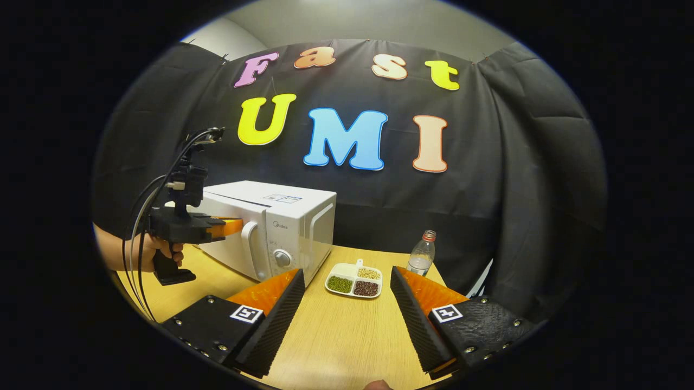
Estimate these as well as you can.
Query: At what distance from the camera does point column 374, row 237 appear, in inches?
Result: About 28.3 in
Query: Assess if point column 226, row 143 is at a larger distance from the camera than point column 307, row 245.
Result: Yes
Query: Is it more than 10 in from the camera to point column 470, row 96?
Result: Yes
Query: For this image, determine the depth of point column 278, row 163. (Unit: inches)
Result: About 28.7 in
